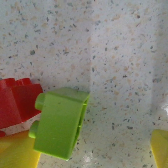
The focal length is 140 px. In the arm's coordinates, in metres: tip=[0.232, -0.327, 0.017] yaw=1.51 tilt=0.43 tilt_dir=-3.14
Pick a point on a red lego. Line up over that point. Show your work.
Red lego: at (7, 105)
Where the gripper would land: (96, 132)
Gap right in the image: about -0.044 m
Gap up in the image: about 0.024 m
Image right, in the arm's axes = (cos(yaw), sin(yaw)) = (cos(1.51), sin(1.51)) = (0.061, 0.998)
Image up, in the arm's axes = (-sin(yaw), cos(yaw)) = (-0.998, 0.061)
Move = gap right * image right + gap up * image up = -0.044 * (0.061, 0.998) + 0.024 * (-0.998, 0.061) = (-0.027, -0.042) m
Goal = tip + move = (0.232, -0.327) + (-0.027, -0.042) = (0.205, -0.369) m
Distance to move = sqrt((-0.027)^2 + (-0.042)^2) = 0.050 m
Lined up before the move (within 0.02 m)? 0.050 >= 0.02, so no
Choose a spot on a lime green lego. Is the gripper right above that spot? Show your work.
Lime green lego: at (60, 123)
Where the gripper would land: (96, 132)
Gap right in the image: about -0.016 m
Gap up in the image: about 0.016 m
Image right, in the arm's axes = (cos(yaw), sin(yaw)) = (cos(1.51), sin(1.51)) = (0.061, 0.998)
Image up, in the arm's axes = (-sin(yaw), cos(yaw)) = (-0.998, 0.061)
Move = gap right * image right + gap up * image up = -0.016 * (0.061, 0.998) + 0.016 * (-0.998, 0.061) = (-0.017, -0.015) m
Goal = tip + move = (0.232, -0.327) + (-0.017, -0.015) = (0.215, -0.342) m
Distance to move = sqrt((-0.017)^2 + (-0.015)^2) = 0.023 m
Lined up (within 0.02 m)? 0.023 >= 0.02, so no
